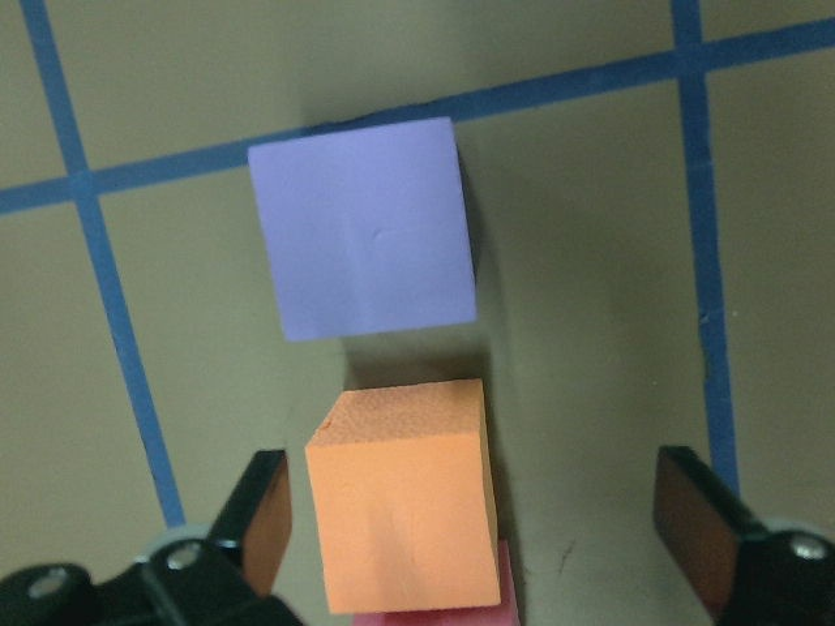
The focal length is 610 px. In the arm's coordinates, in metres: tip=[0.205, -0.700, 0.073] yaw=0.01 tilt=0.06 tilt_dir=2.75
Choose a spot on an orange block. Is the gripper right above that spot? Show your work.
Orange block: pixel (398, 459)
Going straight down, the gripper lands at: (473, 364)
Offset right in the picture ~ -0.024 m
Offset up in the picture ~ -0.017 m
Picture right, in the arm's axes = (cos(yaw), sin(yaw)) = (cos(0.01), sin(0.01)) = (1.000, 0.010)
Picture up, in the arm's axes = (-sin(yaw), cos(yaw)) = (-0.010, 1.000)
Move = offset right * picture right + offset up * picture up = -0.024 * (1.000, 0.010) + (-0.017) * (-0.010, 1.000) = (-0.024, -0.017) m
Target = tip + move = (0.205, -0.700) + (-0.024, -0.017) = (0.181, -0.717) m
Distance to move = sqrt((-0.024)**2 + (-0.017)**2) = 0.029 m
Lined up (within 0.02 m)? 0.029 >= 0.02, so no
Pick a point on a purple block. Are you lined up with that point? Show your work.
Purple block: pixel (360, 208)
Going straight down, the gripper lands at: (473, 364)
Offset right in the picture ~ -0.033 m
Offset up in the picture ~ 0.064 m
Picture right, in the arm's axes = (cos(yaw), sin(yaw)) = (cos(0.01), sin(0.01)) = (1.000, 0.010)
Picture up, in the arm's axes = (-sin(yaw), cos(yaw)) = (-0.010, 1.000)
Move = offset right * picture right + offset up * picture up = -0.033 * (1.000, 0.010) + 0.064 * (-0.010, 1.000) = (-0.034, 0.064) m
Target = tip + move = (0.205, -0.700) + (-0.034, 0.064) = (0.171, -0.636) m
Distance to move = sqrt((-0.034)**2 + 0.064**2) = 0.072 m
Lined up (within 0.02 m)? 0.072 >= 0.02, so no
